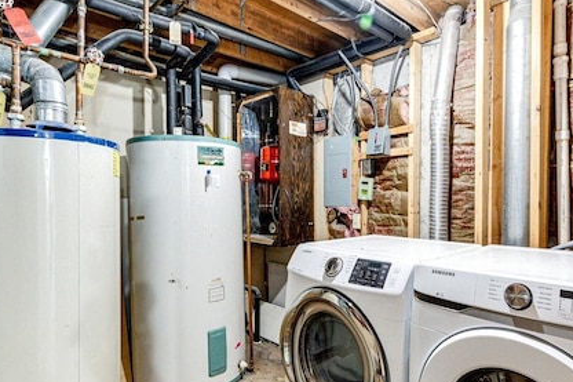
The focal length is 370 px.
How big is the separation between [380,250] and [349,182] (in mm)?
1247

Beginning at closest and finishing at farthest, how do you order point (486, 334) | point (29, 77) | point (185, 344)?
point (486, 334) → point (29, 77) → point (185, 344)

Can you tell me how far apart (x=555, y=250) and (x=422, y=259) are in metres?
0.69

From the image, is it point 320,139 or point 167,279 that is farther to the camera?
point 320,139

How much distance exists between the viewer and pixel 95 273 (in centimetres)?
137

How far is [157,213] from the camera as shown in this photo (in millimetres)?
2150

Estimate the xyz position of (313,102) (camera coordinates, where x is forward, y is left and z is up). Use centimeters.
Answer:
(306, -23, 71)

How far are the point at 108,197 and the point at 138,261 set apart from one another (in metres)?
0.87

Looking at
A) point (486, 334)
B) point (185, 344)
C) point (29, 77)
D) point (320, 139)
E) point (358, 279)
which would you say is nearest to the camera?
point (486, 334)

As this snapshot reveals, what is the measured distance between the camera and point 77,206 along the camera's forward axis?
4.37 ft

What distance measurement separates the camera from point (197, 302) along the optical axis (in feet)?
7.09

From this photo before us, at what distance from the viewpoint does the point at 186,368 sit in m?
2.13

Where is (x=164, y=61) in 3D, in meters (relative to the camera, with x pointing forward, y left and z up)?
(3.12, 0.94, 1.01)

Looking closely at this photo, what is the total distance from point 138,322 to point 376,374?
152 cm

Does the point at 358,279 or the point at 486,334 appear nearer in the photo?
the point at 486,334

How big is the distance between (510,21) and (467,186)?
891 mm

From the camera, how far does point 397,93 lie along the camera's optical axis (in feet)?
8.37

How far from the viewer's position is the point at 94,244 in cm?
137

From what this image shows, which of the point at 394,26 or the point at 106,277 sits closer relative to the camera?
the point at 106,277

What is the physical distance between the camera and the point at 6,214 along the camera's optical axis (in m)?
1.25

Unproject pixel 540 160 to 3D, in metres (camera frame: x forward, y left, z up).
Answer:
(1.73, -1.25, 0.15)

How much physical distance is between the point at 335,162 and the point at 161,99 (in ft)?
4.81

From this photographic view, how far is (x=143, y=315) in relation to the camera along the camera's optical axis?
2.18 metres
